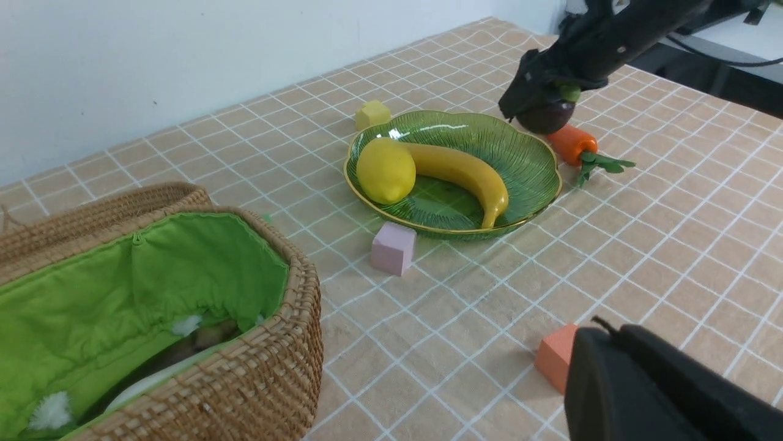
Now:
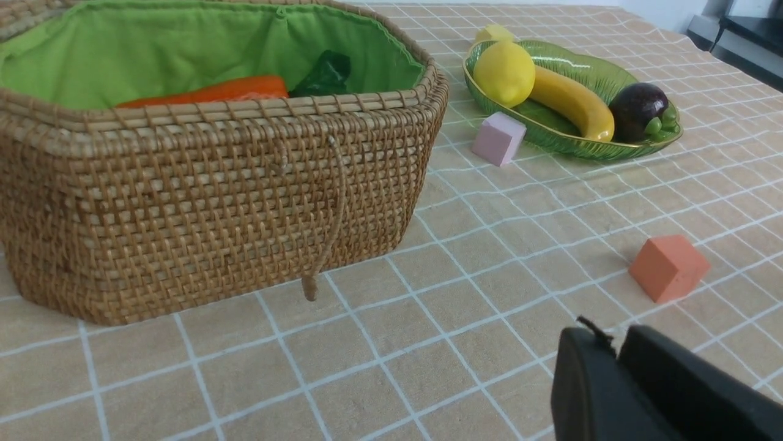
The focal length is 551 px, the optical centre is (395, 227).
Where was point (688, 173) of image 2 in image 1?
[578, 216]
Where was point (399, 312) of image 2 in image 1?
out of view
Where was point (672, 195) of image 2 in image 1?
[566, 250]
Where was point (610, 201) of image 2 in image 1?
[508, 281]
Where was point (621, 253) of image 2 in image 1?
[526, 344]
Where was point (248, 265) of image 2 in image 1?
out of view
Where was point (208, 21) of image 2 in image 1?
[67, 276]
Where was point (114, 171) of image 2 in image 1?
out of view
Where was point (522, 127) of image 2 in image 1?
[412, 234]
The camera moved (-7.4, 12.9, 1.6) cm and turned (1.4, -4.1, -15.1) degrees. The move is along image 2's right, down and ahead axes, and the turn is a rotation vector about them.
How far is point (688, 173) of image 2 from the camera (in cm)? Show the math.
In image 1: (578, 216)
Lens distortion: small
With the camera's turn undone = (578, 216) rotated by (-1.4, 4.1, 15.1) degrees = (617, 284)
Shift in y = 284 - 173 = 111 px
Pixels from centre = 284 - 227 = 57 px
Depth = (focal length * move down - pixels from centre * move ahead) / shift = (551 * 12.9 - 57 * 1.6) / 111 = (7107.9 - 91.2) / 111 = 7016.7 / 111 = 63.2 cm
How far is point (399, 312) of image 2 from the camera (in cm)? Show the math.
In image 1: out of view, so can't triangulate
Depth ~ 37.0 cm
